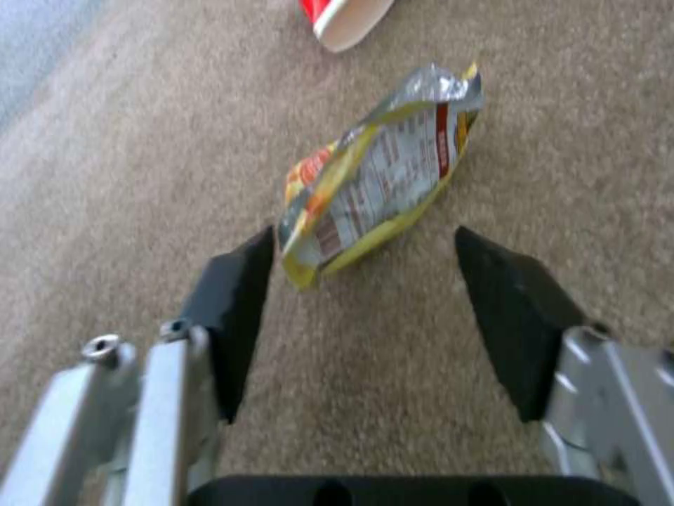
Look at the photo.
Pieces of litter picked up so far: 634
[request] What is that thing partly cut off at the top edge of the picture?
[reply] It looks like a red and white cup lying on its side.
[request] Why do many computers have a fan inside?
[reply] The fan moves air past the hot parts to keep them from overheating.
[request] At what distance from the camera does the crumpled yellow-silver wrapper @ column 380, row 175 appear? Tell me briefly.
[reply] The depth is 12.7cm.
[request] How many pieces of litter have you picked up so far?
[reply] 634 pieces of litter.
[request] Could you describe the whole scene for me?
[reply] A crumpled yellow and silver wrapper lies on a brownish carpet, with part of a red and white cup above it. Two metal gripper fingers with black pads reach in from the bottom left and right. The top left corner of the floor looks bluish grey.
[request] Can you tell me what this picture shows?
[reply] A gripper's two dark-tipped fingers are open in front of a crumpled, shiny wrapper on a brown carpet.
